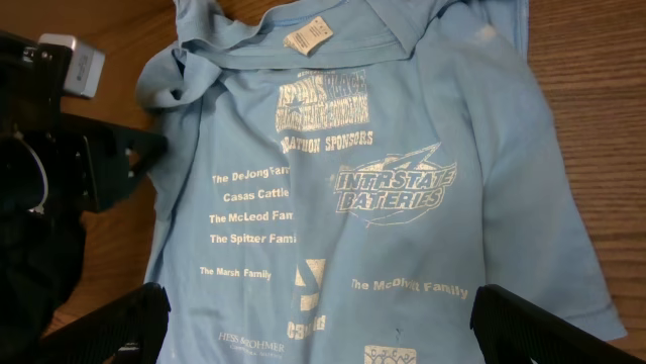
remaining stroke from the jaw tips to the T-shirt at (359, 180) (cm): 18
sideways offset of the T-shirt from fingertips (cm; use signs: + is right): 3
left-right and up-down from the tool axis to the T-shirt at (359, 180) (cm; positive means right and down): 3, 4
